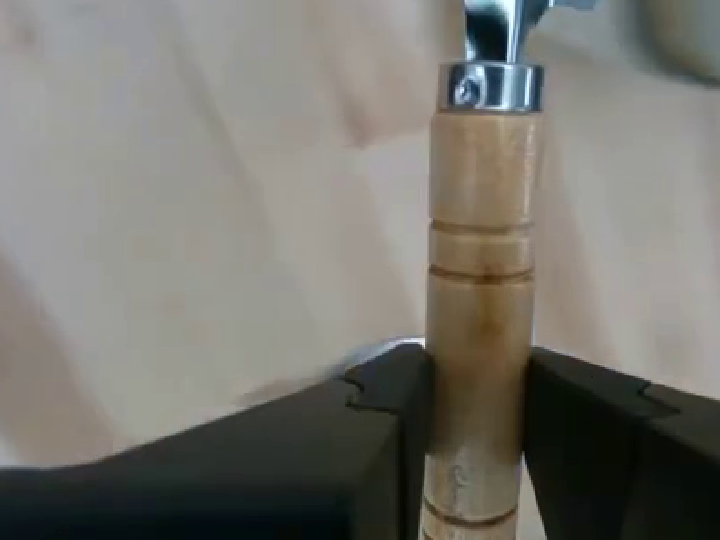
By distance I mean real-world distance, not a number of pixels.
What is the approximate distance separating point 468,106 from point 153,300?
19.0 cm

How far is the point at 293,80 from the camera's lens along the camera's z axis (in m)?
0.228

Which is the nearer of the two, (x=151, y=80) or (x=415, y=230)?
(x=151, y=80)

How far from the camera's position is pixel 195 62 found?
22.2 cm

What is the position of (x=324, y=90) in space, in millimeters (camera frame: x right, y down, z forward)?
(-13, -70, 231)

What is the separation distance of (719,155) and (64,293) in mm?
291

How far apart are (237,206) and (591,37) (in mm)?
162

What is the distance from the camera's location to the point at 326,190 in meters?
0.241

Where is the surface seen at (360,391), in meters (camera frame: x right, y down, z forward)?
(0.000, 0.014, 0.069)

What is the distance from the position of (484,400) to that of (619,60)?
8.28 inches

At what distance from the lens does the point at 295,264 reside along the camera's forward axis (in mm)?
247

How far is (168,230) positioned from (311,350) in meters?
0.076

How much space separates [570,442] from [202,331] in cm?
19.7

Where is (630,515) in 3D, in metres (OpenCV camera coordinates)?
(0.028, 0.026, 0.059)

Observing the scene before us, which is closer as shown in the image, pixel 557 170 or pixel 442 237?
pixel 442 237

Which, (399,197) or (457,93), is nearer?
(457,93)

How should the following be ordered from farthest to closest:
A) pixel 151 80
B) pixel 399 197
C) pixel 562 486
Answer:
1. pixel 399 197
2. pixel 151 80
3. pixel 562 486

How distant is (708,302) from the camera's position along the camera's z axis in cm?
28.4

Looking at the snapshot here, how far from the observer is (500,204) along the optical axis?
84mm

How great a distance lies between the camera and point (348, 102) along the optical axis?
0.233 meters

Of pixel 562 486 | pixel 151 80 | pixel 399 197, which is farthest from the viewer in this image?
pixel 399 197

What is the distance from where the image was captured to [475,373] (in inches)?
3.51

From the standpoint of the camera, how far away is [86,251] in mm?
234
